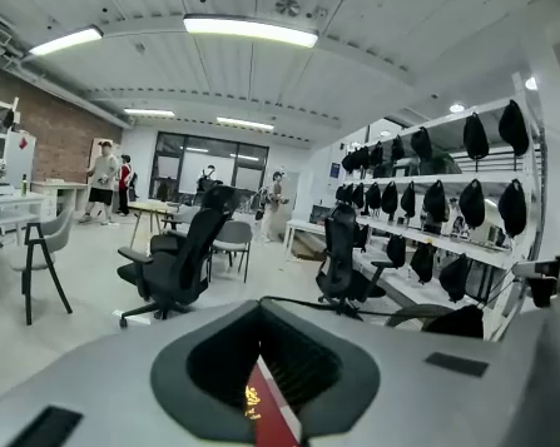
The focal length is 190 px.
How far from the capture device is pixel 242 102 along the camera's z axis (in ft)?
10.382

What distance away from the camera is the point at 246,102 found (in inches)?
125.10

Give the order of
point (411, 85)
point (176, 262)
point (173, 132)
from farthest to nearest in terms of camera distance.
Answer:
point (173, 132) > point (411, 85) > point (176, 262)

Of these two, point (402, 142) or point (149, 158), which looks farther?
point (149, 158)

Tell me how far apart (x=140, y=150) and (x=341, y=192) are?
4852 millimetres

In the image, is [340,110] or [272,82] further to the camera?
[340,110]

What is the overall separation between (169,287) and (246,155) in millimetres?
4115

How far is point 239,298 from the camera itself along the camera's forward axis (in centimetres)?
188.2

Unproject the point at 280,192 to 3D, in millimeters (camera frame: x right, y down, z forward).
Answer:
(7, -721, 4305)

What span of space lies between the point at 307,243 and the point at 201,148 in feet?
11.410

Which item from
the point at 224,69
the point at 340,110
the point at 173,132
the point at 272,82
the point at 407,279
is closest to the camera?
the point at 407,279

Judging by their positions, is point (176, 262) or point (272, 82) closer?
point (176, 262)

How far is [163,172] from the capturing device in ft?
13.606

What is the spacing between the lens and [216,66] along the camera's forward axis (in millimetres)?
2127

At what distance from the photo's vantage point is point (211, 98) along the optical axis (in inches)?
118.83

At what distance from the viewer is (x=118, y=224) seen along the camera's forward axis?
3.046m

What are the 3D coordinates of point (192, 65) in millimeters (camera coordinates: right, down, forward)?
(-1239, -2349, 2056)

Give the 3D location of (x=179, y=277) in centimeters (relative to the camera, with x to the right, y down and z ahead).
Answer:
(-58.9, 33.3, 101.4)

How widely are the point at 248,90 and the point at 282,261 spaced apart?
307.5cm

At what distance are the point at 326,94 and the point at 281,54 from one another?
3.649ft

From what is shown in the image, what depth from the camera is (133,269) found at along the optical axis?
1043mm

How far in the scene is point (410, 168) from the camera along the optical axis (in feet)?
5.083

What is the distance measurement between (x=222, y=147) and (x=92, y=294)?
13.454 feet
